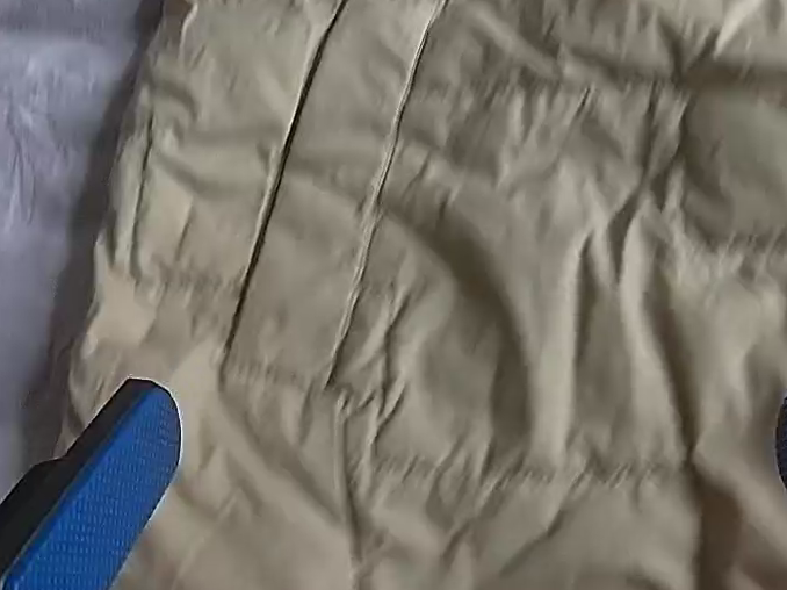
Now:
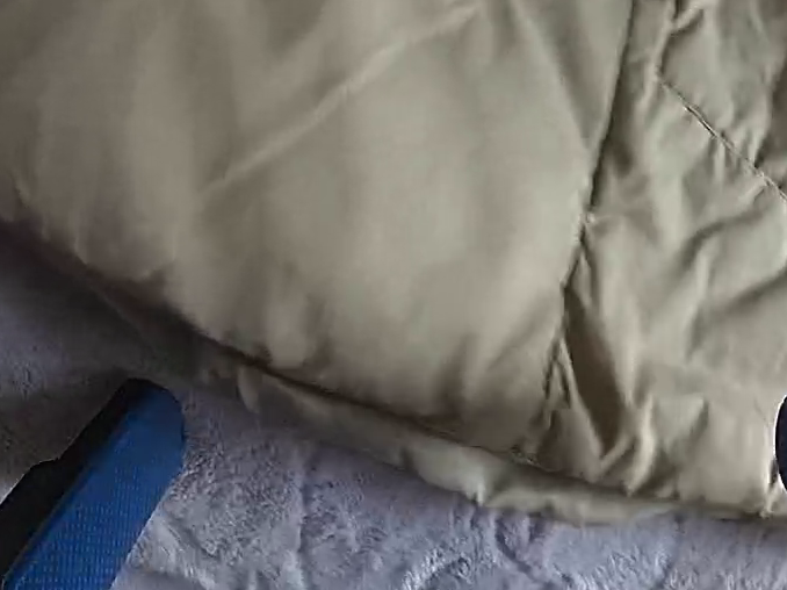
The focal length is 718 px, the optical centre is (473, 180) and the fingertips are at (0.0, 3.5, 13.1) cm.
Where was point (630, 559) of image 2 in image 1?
out of view
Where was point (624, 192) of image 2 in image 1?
[373, 544]
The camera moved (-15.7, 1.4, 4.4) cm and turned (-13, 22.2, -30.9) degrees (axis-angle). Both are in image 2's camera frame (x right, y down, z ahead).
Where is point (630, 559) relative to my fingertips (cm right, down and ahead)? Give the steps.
Same point in image 1: out of view, so can't triangulate
Depth by eye ≈ 14.2 cm
Right of the camera ≈ 3.5 cm
Down from the camera ≈ 8.5 cm
From the fingertips = (right, down, depth) - fingertips = (3.5, 8.5, 14.2) - (0.0, 3.5, 13.1) = (3.5, 5.0, 1.1) cm
Is that point where the fingertips would close? no
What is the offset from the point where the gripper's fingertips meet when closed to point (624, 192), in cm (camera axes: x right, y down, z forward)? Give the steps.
Same point in image 1: (373, 544)
Lens distortion: large, but it mostly cancels out here
Corrected for the turn = (373, 544) rotated by (13, -22.2, 30.9) degrees = (-70, 221)
Shift in x = -70 - 624 = -694 px
Pixels from centre = -70 - 473 = -543 px
Depth = (focal length × move right - pixels from centre × move ahead) / shift = (718 × (-15.7) - (-543) × 4.4) / (-694) = (-11272.6 - (-2389.2)) / (-694) = -8883.4 / (-694) = 12.8 cm
Right of the camera = (x - centre x) × depth / focal length = (624 - 473) × 12.8 / 718 = 2.7 cm
Down from the camera = (y - centre y) × depth / focal length = (192 - 180) × 12.8 / 718 = 0.2 cm
From the fingertips = (right, down, depth) - fingertips = (2.7, 0.2, 12.8) - (0.0, 3.5, 13.1) = (2.7, -3.3, -0.3) cm
Is that point where the fingertips would close? no
